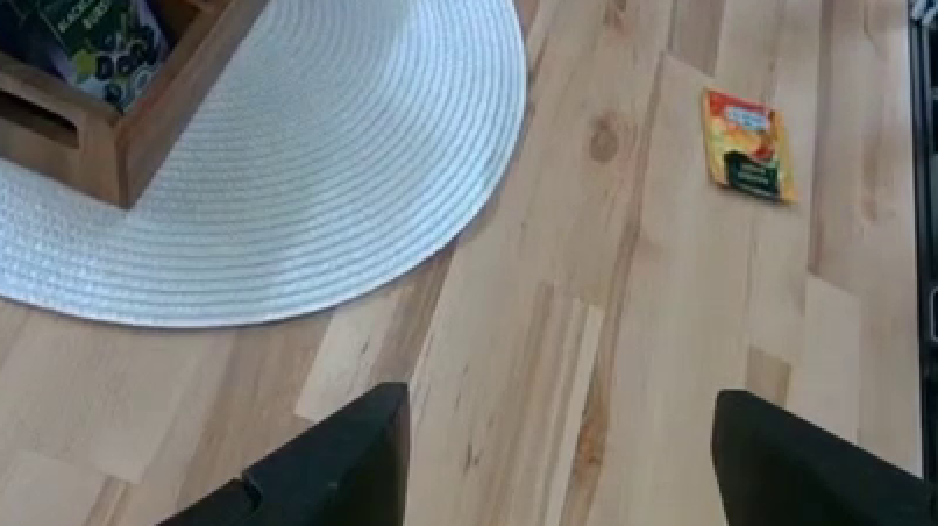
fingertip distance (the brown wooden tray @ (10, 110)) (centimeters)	28.3
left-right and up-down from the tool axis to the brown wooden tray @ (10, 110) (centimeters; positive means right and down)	[-20.2, -2.4]
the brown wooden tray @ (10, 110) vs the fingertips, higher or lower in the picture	higher
